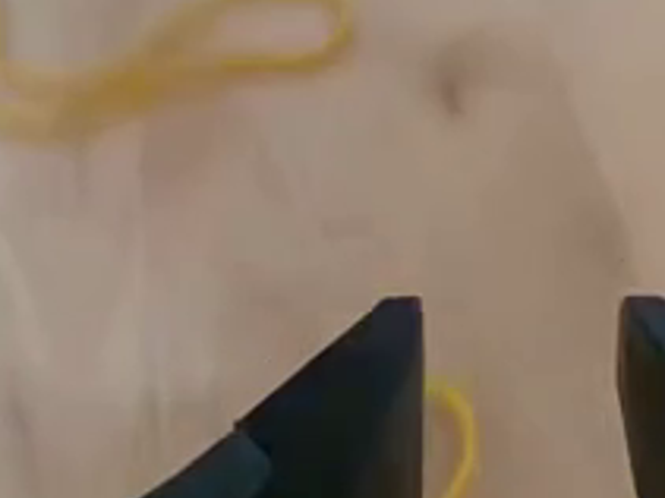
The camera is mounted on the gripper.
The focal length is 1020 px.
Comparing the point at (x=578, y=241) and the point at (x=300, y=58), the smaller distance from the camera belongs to the point at (x=578, y=241).
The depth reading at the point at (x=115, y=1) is 25.4 cm.
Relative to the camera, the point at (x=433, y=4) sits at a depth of 24.3 cm.
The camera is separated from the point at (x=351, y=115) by 22.4 cm.
